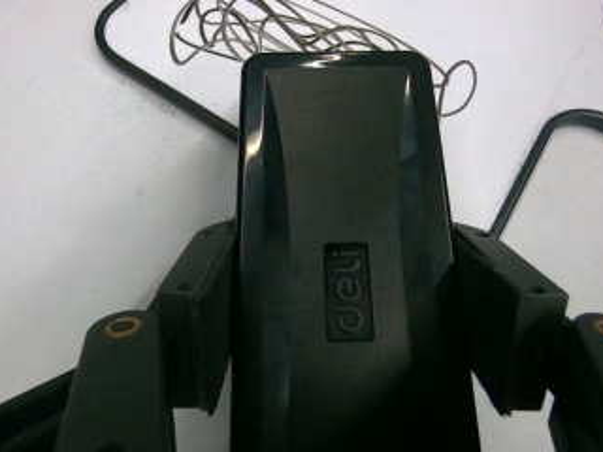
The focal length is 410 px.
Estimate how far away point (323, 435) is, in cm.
6.9
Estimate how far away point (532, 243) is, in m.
0.132
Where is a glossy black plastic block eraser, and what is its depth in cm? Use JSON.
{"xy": [353, 383], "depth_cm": 7.2}
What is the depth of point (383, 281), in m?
0.078
